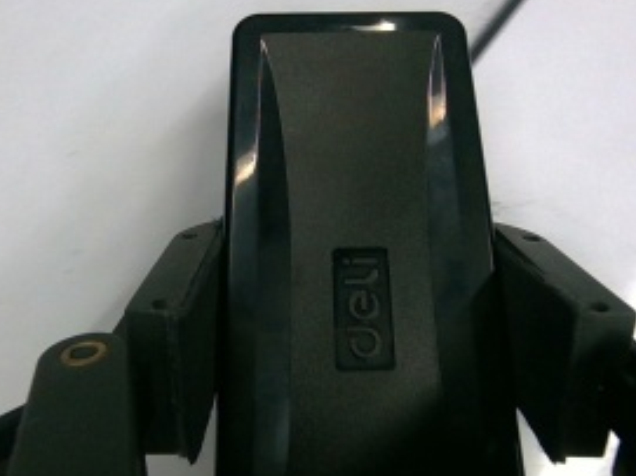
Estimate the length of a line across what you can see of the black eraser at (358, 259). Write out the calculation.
Real size ~ 4.1 cm
Edges: (228, 262), (488, 258)
Size in the image = sqrt((488 - 228)**2 + (262 - 258)**2) = 260 px
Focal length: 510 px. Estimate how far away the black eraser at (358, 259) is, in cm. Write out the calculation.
Distance from the camera = focal length * real size / size in the image = 510 * 4.1 / 260 = 8.0 cm
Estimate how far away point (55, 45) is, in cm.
14.9
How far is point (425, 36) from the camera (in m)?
0.091
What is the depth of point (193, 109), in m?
0.140
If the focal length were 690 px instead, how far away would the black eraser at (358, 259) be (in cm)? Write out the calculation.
Distance from the camera = focal length * real size / size in the image = 690 * 4.1 / 260 = 10.9 cm
